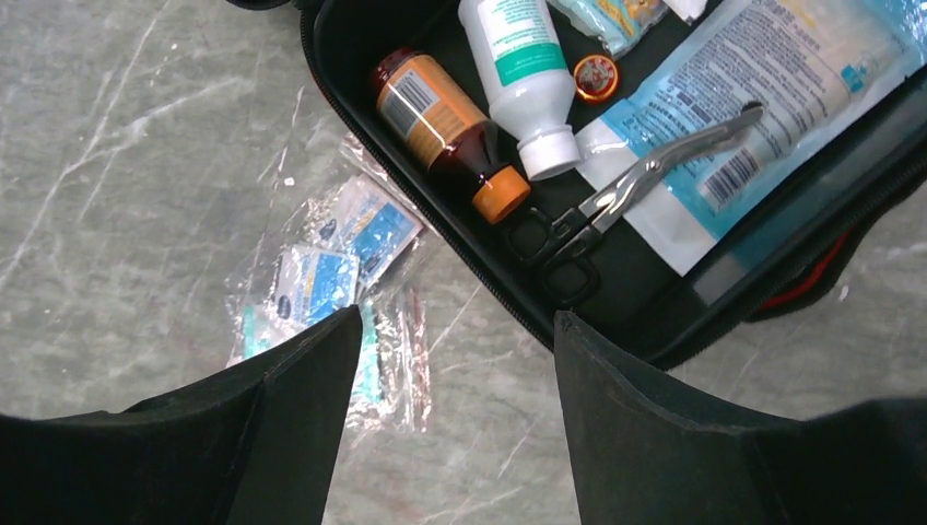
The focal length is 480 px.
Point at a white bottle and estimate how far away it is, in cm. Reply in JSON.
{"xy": [526, 77], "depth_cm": 22.9}
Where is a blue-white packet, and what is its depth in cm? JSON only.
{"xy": [812, 57], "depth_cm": 23.3}
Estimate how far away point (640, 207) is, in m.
0.25
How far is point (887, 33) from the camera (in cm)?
23.1
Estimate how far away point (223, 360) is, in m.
0.31
